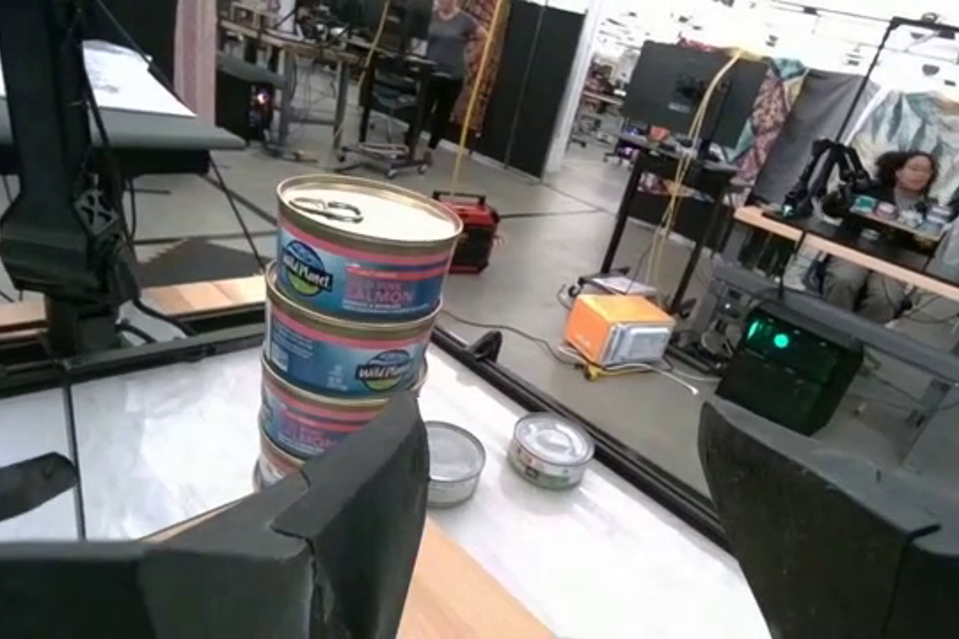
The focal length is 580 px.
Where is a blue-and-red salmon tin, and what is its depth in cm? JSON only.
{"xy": [366, 233], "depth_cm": 25.1}
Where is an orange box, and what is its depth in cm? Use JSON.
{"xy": [620, 329], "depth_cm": 272.3}
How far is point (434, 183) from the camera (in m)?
4.934
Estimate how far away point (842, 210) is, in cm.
290.5
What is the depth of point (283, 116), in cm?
469.1
